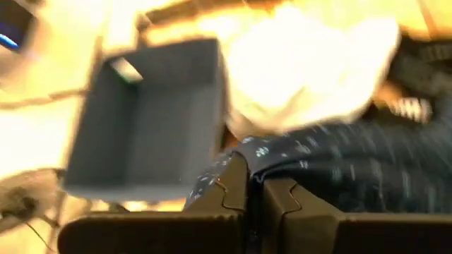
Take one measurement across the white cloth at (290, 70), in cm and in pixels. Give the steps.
Actual size ≈ 26.8 cm
Opposite edges: (228, 77), (391, 59)
Size in pixels = √((391 - 228)² + (77 - 59)²) = 164 px
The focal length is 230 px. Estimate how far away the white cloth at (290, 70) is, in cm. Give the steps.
Depth = focal length · actual size / size in pixels = 230 · 26.8 / 164 = 37.6 cm
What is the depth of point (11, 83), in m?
2.50
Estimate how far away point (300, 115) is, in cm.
38.4
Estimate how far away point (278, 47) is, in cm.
40.7
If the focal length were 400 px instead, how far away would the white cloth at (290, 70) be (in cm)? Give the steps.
Depth = focal length · actual size / size in pixels = 400 · 26.8 / 164 = 65.4 cm
